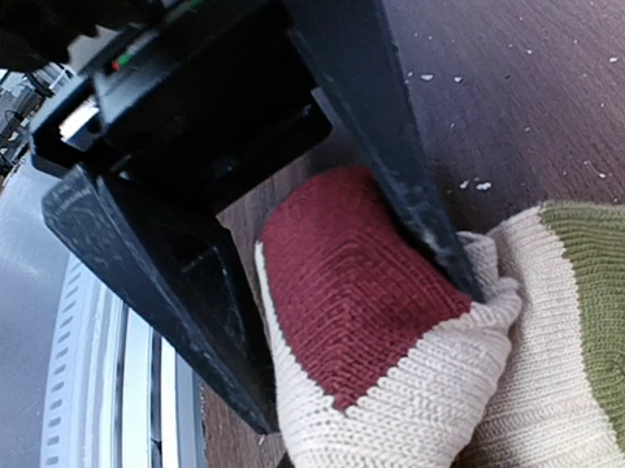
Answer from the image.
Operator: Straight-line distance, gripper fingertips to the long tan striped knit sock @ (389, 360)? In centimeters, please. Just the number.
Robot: 3.7
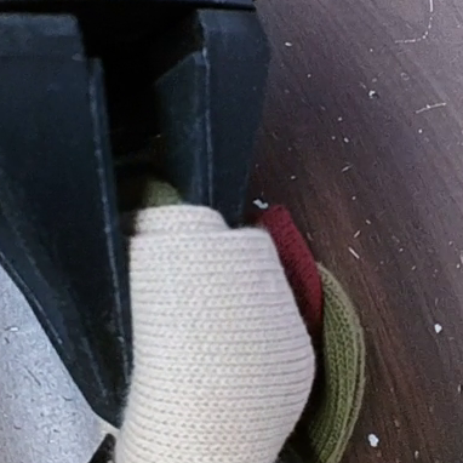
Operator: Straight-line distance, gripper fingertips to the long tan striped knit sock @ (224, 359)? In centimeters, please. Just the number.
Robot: 4.5
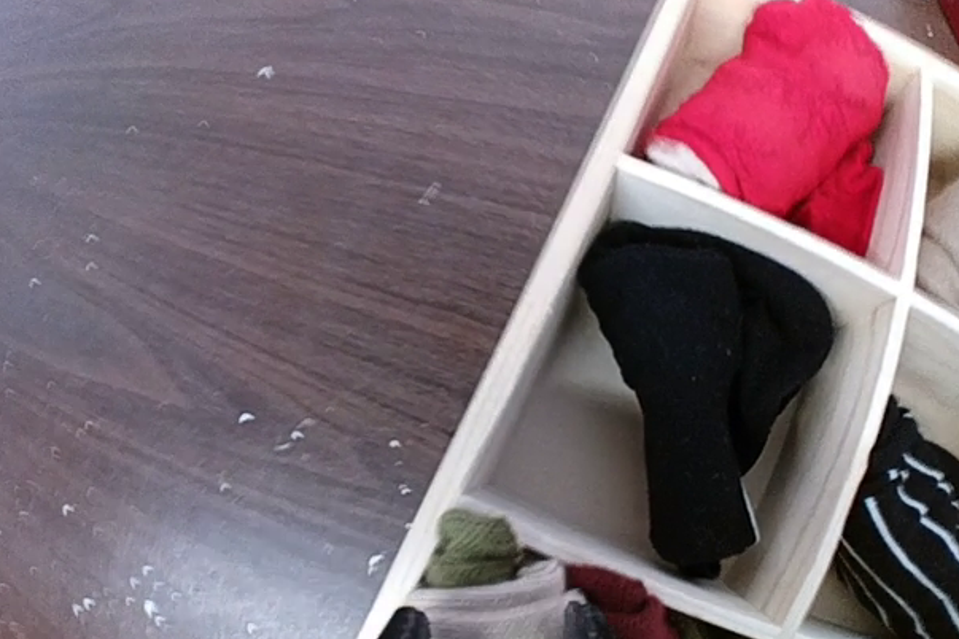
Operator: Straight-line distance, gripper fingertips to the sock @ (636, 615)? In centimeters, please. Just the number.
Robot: 2.8
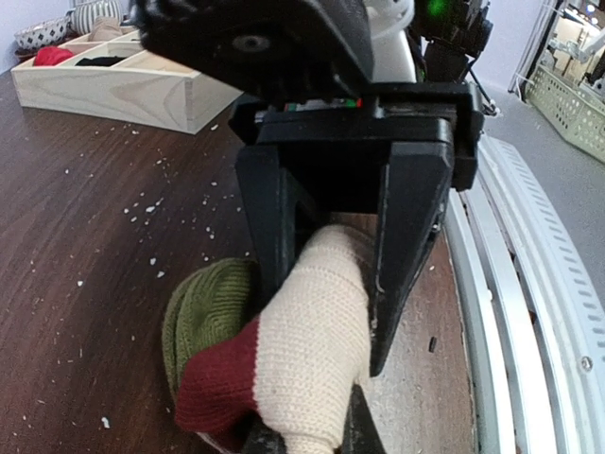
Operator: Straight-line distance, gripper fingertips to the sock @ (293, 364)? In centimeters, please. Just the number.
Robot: 3.2
